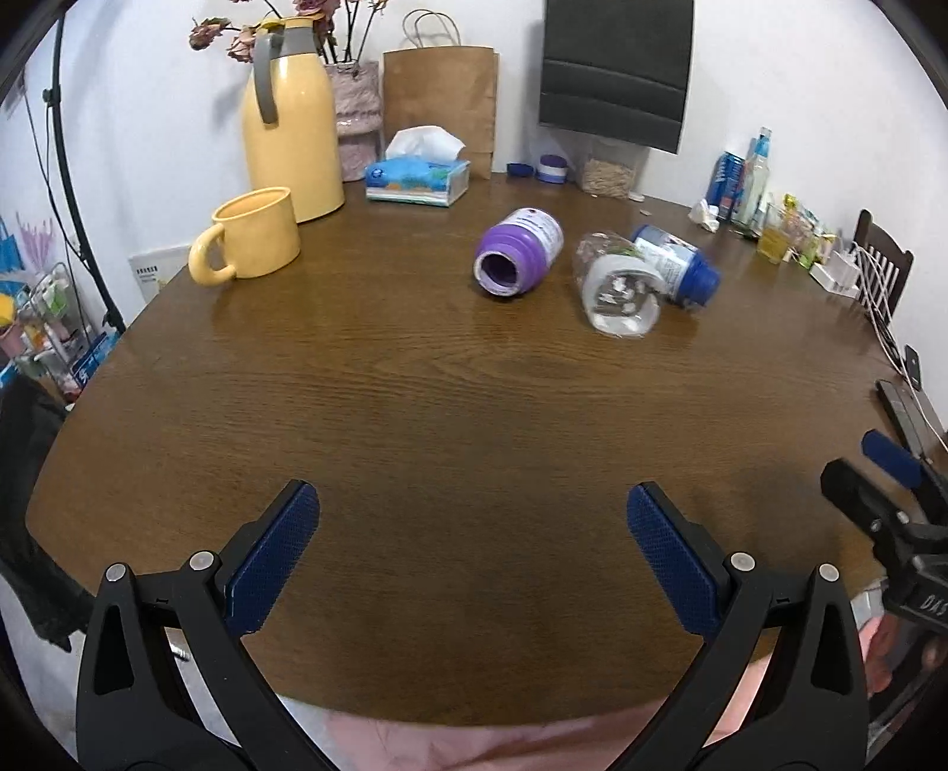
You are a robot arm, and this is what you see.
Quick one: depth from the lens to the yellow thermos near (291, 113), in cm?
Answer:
32.3 centimeters
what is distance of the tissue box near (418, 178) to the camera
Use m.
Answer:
0.448 meters
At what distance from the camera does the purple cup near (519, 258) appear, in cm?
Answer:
27.9 centimeters
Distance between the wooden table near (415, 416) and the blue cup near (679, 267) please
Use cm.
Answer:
27.7 centimeters
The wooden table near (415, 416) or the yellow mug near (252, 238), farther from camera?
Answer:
the yellow mug
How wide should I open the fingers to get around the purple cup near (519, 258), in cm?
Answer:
6.3 centimeters
